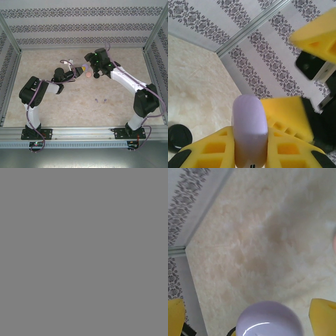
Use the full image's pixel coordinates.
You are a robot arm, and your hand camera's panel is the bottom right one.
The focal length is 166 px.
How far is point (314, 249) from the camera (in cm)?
27.1
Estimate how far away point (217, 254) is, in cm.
51.9
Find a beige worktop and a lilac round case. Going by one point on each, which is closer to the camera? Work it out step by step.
Beige worktop: pixel (280, 217), depth: about 32.1 cm
Lilac round case: pixel (269, 324), depth: about 11.1 cm
Comparison: 11.1 < 32.1
Closer to the camera: lilac round case
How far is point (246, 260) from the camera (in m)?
0.408
